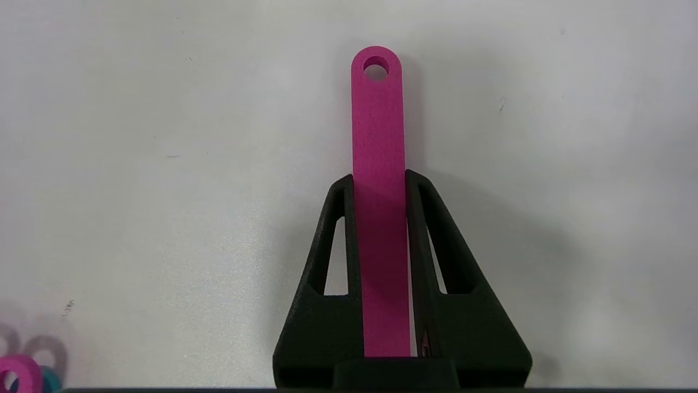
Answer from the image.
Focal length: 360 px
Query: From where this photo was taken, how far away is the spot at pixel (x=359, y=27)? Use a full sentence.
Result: The depth of the spot at pixel (x=359, y=27) is 0.137 m.
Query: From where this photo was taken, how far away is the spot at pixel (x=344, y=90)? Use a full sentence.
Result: The depth of the spot at pixel (x=344, y=90) is 0.135 m.
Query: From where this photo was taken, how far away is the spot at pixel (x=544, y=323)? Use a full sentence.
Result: The depth of the spot at pixel (x=544, y=323) is 0.122 m.
